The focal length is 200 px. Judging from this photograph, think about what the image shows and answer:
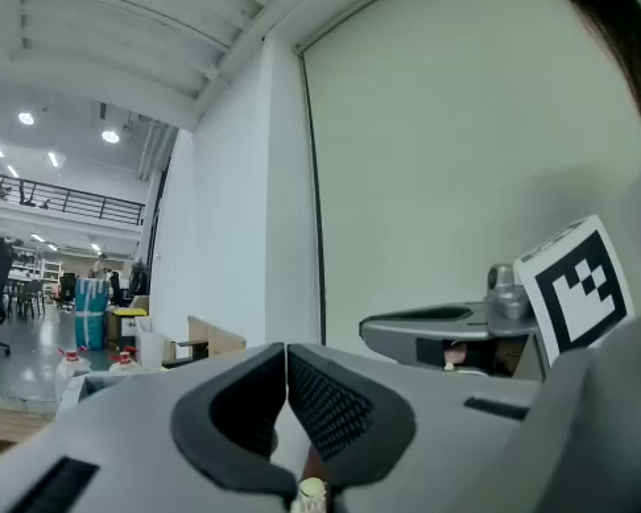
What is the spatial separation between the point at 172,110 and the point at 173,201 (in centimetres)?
91.0

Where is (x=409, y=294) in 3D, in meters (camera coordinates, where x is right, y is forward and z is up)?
(0.244, 0.530, -0.104)

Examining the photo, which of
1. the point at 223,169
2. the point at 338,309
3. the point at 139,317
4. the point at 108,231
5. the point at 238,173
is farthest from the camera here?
the point at 108,231

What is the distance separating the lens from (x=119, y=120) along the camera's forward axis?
295.9 cm

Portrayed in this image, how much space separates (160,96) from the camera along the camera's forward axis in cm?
112.5

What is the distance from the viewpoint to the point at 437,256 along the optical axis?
0.501 metres

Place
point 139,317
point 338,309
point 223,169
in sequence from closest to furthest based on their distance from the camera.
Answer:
point 338,309 → point 223,169 → point 139,317

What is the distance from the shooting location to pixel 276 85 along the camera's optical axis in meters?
0.700

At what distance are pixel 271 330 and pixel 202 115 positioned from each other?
2.120 meters

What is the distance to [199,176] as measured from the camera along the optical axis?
3.856ft

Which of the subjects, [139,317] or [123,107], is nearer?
[123,107]

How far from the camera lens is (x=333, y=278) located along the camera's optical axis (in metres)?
0.683

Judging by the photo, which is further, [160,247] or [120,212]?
[120,212]

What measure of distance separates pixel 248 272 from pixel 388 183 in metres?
0.521

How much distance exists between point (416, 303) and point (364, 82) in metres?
0.876

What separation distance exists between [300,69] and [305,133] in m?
0.561

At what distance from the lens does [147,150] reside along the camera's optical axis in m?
4.150

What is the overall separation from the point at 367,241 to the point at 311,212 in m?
0.252

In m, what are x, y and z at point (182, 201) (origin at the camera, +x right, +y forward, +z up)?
(-1.142, 1.379, 0.467)

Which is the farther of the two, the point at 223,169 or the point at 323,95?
the point at 223,169

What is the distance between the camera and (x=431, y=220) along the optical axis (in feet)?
1.696

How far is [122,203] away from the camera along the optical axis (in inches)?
173.20

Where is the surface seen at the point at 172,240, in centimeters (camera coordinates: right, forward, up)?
(-129.8, 144.9, 13.4)
